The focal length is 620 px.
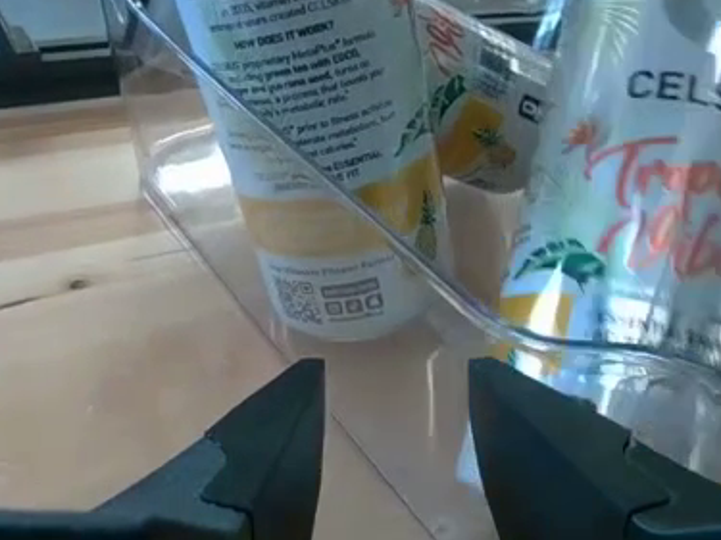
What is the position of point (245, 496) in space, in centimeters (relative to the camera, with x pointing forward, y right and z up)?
(6.0, -1.1, -2.2)

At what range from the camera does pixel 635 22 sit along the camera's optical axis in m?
0.143

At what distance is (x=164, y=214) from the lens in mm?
231

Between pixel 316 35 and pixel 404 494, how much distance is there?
11.8 cm

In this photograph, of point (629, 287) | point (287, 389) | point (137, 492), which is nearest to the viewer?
point (137, 492)

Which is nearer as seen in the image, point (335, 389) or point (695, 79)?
point (695, 79)

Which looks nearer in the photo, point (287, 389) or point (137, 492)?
point (137, 492)

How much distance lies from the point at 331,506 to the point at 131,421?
0.194 feet

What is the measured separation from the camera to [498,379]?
0.095 metres

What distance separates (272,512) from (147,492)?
0.042ft

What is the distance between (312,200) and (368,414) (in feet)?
0.214

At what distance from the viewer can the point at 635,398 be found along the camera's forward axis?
0.125 meters

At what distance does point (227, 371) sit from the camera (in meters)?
0.186

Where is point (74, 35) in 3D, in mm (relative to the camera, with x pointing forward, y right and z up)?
(289, -134, 110)

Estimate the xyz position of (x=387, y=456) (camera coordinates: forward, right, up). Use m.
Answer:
(0.173, 0.008, -0.052)

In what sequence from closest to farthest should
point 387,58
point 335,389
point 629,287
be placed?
point 629,287
point 387,58
point 335,389

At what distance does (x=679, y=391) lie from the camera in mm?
125

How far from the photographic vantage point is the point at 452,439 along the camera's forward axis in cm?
18.0

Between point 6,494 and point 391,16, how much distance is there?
0.150 meters

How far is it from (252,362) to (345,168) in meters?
0.068

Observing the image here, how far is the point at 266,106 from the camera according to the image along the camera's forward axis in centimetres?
15.0

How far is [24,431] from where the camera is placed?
162mm

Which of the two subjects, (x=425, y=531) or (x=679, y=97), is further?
(x=425, y=531)
